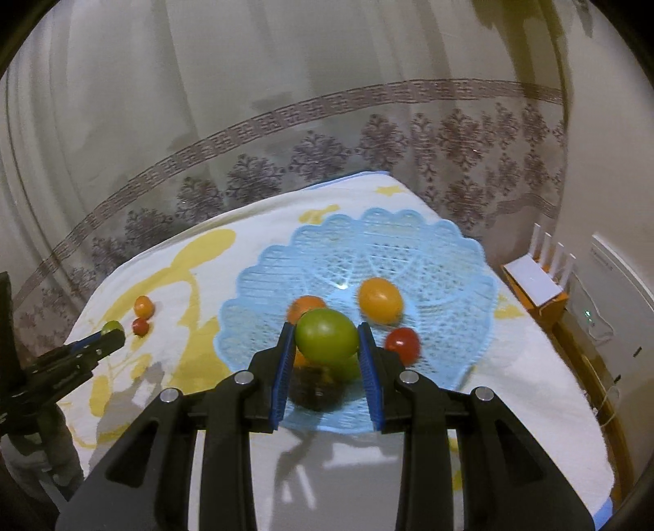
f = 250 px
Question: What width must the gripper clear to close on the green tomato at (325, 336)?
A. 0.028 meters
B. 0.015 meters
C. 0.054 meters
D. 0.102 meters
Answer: A.

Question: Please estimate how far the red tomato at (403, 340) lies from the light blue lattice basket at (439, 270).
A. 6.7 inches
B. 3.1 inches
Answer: B.

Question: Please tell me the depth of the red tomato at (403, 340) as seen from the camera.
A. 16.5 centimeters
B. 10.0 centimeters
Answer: A.

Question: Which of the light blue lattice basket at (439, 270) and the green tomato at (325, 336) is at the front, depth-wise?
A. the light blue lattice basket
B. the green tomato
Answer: B.

